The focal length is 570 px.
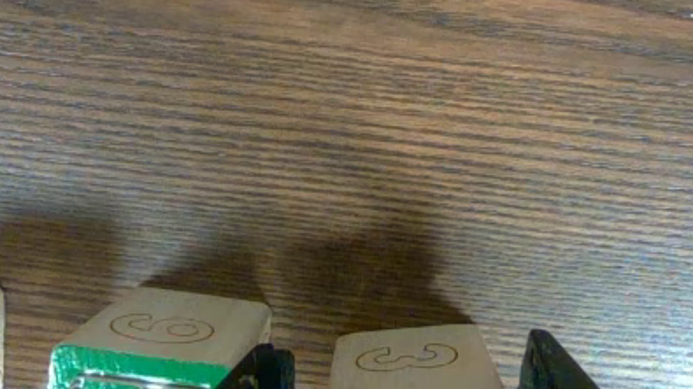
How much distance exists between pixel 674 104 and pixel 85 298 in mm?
129

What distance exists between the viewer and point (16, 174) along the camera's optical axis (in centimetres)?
12.2

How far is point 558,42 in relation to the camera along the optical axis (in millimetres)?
111

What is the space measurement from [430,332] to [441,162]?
3.5cm

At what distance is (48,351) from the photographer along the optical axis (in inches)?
5.02

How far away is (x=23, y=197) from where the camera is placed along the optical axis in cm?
12.3

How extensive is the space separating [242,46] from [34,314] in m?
0.072

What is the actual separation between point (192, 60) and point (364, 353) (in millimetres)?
68

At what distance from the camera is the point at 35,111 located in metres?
0.120

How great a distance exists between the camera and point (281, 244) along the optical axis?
121 mm

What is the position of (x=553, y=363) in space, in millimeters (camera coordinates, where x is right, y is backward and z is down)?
(29, -80, 24)

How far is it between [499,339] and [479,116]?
1.86 inches

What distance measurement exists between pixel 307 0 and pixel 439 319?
71 millimetres

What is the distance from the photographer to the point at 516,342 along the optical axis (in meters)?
0.120

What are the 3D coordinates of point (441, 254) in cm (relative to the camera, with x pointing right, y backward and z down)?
(2.0, -11.8, 1.3)

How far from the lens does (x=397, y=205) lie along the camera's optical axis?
118mm

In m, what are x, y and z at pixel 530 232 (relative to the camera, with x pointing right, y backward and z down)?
(0.038, -0.117, 0.008)

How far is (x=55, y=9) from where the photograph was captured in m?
0.117

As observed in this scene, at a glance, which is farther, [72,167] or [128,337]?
[72,167]

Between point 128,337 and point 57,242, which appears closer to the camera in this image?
point 128,337
